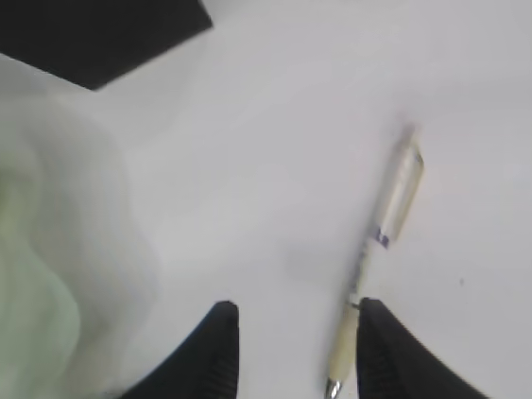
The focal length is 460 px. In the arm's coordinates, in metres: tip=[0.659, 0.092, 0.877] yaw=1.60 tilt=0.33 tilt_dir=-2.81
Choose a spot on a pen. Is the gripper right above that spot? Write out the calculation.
Pen: at (404, 175)
Going straight down, the gripper lands at: (317, 264)
Error right in the image: about 0.041 m
Error up in the image: about 0.044 m
Image right, in the arm's axes = (cos(yaw), sin(yaw)) = (cos(1.60), sin(1.60)) = (-0.029, 1.000)
Image up, in the arm's axes = (-sin(yaw), cos(yaw)) = (-1.000, -0.029)
Move = error right * image right + error up * image up = 0.041 * (-0.029, 1.000) + 0.044 * (-1.000, -0.029) = (-0.045, 0.040) m
Goal = tip + move = (0.659, 0.092) + (-0.045, 0.040) = (0.614, 0.132) m
Distance to move = sqrt((-0.045)^2 + 0.040^2) = 0.060 m
Lined up (within 0.02 m)? 0.060 >= 0.02, so no
